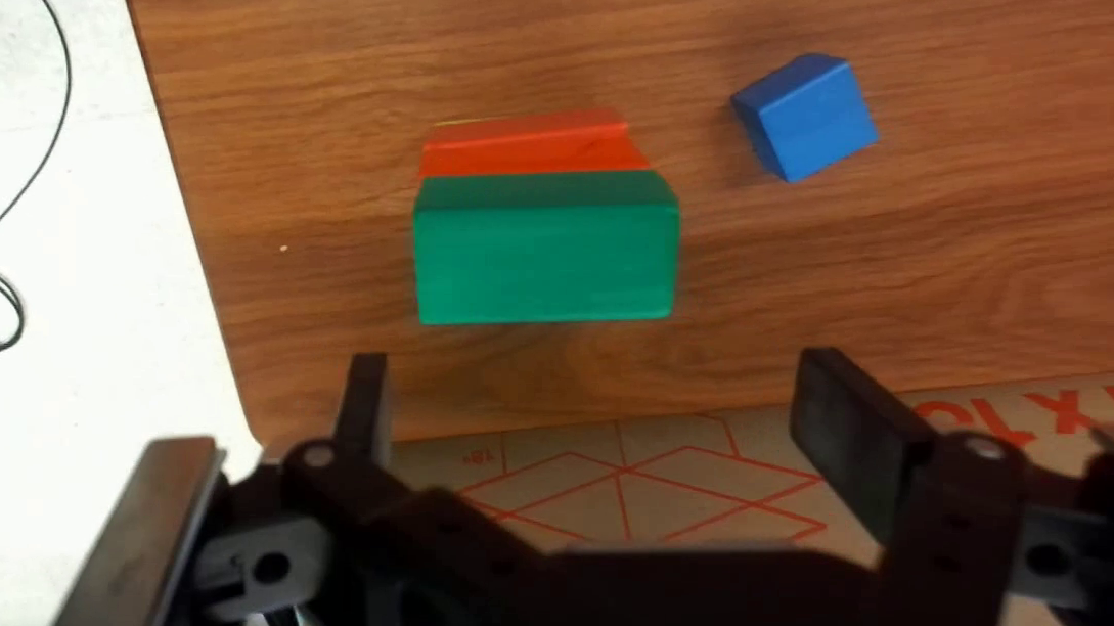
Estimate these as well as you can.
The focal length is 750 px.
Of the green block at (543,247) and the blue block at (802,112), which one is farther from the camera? the blue block
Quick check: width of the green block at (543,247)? 3.7 centimeters
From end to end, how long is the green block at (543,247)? 6.1 centimeters
